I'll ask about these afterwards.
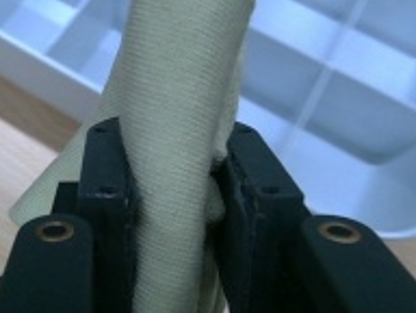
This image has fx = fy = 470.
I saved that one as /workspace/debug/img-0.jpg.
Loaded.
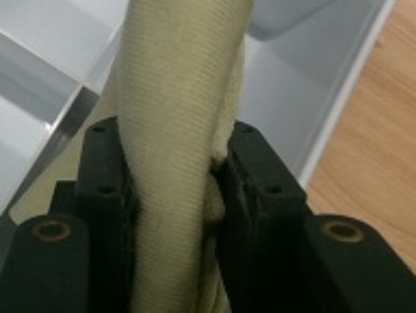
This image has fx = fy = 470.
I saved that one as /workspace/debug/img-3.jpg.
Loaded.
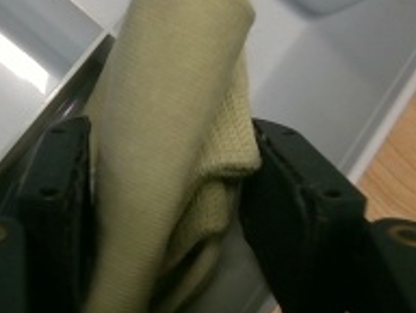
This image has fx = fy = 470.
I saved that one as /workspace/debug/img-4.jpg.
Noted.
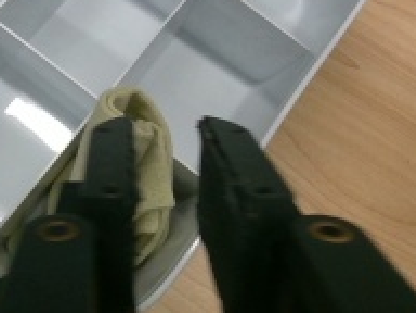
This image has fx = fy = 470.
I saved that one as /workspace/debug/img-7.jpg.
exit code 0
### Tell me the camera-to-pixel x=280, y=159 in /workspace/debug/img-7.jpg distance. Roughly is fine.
roughly 27 cm

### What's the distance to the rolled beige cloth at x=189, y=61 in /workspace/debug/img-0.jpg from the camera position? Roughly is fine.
roughly 8 cm

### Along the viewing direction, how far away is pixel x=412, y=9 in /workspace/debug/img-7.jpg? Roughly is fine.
roughly 31 cm

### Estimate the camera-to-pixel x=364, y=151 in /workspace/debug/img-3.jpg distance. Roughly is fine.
roughly 23 cm

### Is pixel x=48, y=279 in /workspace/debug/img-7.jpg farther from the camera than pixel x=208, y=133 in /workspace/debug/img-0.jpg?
no

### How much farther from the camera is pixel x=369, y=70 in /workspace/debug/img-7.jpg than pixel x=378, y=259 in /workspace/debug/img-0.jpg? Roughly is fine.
22 cm

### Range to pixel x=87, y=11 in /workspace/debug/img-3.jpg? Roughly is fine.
roughly 19 cm

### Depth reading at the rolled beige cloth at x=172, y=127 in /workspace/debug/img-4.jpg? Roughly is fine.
roughly 7 cm

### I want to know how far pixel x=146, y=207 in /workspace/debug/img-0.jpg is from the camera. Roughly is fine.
roughly 9 cm

